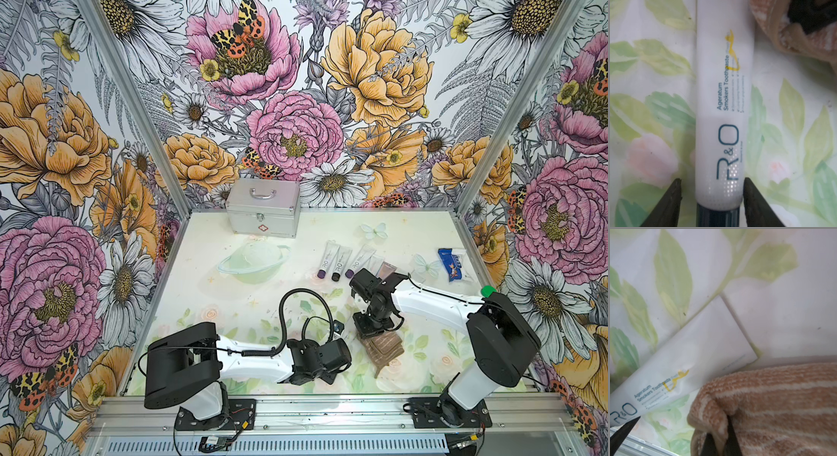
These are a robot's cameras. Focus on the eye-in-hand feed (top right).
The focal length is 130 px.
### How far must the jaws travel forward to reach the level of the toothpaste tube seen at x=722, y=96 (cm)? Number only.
2.1

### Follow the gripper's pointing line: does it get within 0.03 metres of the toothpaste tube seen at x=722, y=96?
no

